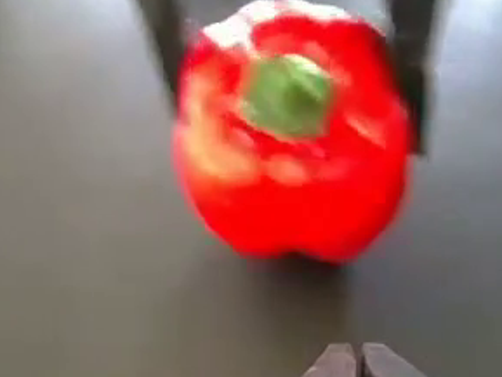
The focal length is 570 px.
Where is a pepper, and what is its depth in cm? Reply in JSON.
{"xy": [294, 127], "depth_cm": 16.5}
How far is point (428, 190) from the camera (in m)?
0.236
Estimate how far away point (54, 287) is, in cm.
22.3
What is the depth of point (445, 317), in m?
0.210
